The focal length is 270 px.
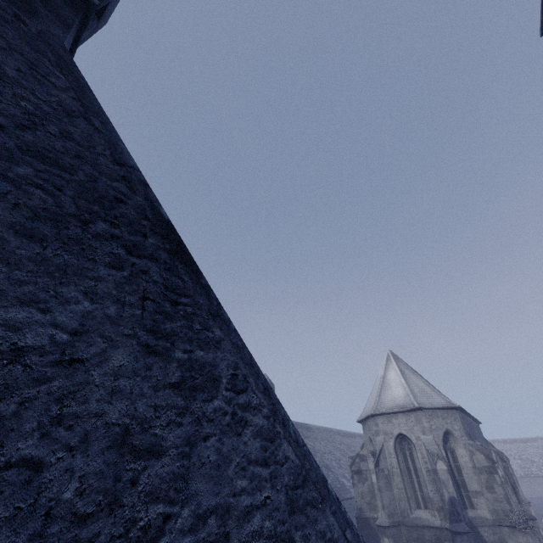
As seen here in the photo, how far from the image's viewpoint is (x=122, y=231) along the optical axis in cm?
235

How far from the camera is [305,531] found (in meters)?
2.48

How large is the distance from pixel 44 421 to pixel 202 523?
1.26 metres

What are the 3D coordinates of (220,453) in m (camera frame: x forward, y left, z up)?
(2.18, 0.41, -1.46)

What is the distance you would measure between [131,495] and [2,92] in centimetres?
301

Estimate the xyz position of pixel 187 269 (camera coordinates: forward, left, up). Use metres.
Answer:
(2.73, 0.84, 0.02)

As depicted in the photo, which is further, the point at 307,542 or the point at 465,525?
the point at 465,525

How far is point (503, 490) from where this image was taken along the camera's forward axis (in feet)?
45.6

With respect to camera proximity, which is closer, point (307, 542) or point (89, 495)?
point (89, 495)

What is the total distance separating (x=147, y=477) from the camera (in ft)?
5.73

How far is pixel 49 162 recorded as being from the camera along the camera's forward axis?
212cm

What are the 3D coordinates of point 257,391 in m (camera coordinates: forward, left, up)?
(2.75, 0.14, -1.22)

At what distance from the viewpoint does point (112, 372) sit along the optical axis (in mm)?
1846

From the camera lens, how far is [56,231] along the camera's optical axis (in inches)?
76.7

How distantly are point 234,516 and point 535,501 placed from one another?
217ft

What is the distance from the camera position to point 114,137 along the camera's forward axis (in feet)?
9.10

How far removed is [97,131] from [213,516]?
11.1 feet

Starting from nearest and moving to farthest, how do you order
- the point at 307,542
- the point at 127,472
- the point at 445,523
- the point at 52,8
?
the point at 127,472
the point at 307,542
the point at 52,8
the point at 445,523

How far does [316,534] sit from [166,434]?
1869mm

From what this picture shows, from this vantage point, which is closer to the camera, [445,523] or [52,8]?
[52,8]

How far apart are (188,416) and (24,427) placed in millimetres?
999

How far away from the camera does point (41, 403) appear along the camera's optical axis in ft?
4.97

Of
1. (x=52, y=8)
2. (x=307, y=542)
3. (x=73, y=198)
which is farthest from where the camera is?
(x=52, y=8)
